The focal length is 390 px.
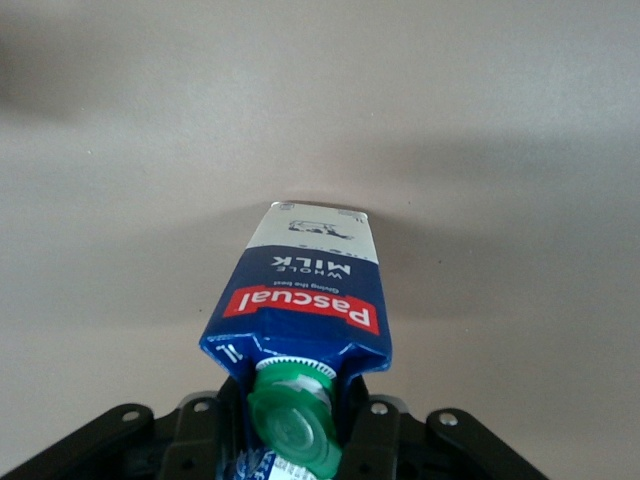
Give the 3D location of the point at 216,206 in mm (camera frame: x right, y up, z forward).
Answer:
(-90, 32, 325)

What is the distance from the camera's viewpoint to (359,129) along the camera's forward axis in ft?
1.00

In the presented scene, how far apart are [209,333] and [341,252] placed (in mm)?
82

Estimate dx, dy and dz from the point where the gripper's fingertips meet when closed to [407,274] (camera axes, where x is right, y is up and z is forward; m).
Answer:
(0.083, 0.036, 0.171)

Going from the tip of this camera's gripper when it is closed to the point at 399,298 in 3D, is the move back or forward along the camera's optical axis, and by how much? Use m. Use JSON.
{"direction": "forward", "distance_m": 0.177}

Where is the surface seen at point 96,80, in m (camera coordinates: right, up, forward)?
(-0.178, 0.129, 0.302)

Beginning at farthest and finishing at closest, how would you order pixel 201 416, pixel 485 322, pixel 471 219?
pixel 485 322 → pixel 471 219 → pixel 201 416

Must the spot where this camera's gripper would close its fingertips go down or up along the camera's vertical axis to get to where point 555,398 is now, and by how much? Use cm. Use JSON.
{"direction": "down", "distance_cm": 8.4}

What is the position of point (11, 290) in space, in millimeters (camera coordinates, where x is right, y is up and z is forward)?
(-286, -42, 353)

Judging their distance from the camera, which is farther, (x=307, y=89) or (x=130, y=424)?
(x=307, y=89)

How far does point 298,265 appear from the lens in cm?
16.9

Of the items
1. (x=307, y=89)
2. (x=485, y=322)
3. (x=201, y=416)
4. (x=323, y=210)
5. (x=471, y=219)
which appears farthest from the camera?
(x=485, y=322)

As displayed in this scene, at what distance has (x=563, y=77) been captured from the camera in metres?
0.29

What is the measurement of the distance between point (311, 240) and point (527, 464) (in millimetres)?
133

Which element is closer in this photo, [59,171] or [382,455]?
[382,455]

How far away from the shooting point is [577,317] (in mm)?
341

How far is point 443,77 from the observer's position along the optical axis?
0.29 m

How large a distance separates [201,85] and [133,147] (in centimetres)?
7.6

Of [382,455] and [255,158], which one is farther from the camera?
[255,158]

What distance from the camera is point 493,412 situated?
370 mm

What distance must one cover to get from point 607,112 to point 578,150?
3.3 centimetres

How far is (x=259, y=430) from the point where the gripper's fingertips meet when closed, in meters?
0.04

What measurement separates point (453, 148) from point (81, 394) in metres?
0.42

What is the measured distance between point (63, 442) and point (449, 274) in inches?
11.64

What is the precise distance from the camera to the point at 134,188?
32.4 centimetres

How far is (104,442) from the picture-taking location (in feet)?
0.32

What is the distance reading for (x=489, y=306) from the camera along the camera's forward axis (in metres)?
0.34
